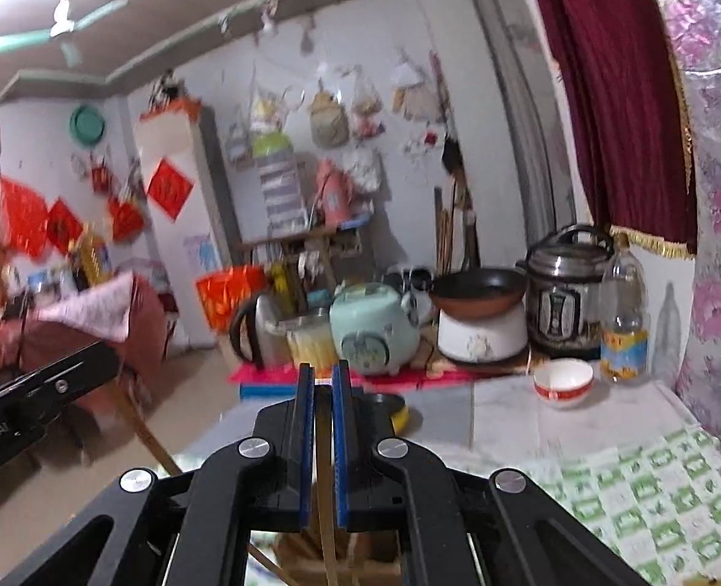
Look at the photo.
Compare the spot at pixel <49, 470> with the spot at pixel <236, 344>: which one is closer to the camera?
a: the spot at pixel <49, 470> b: the spot at pixel <236, 344>

b: the spot at pixel <236, 344>

How far is the spot at pixel <468, 321> away from the spot at pixel <49, 470>?
a: 1.2 m b: 0.7 m c: 3.5 m d: 2.0 m

d: 2.0 m

In terms of distance from the camera, by what margin does the spot at pixel <313, 37> exceed the spot at pixel <468, 321>?
a: 1.9 m b: 0.6 m c: 1.3 m d: 0.9 m

c: 1.3 m

Along the viewing direction, how far away is the spot at pixel <217, 332>?
a: 2.1 m b: 3.3 m

a: 2.1 m

Okay, the spot at pixel <31, 410> versus the spot at pixel <128, 80>: which one's closer to the camera?
a: the spot at pixel <31, 410> b: the spot at pixel <128, 80>

a: the spot at pixel <31, 410>

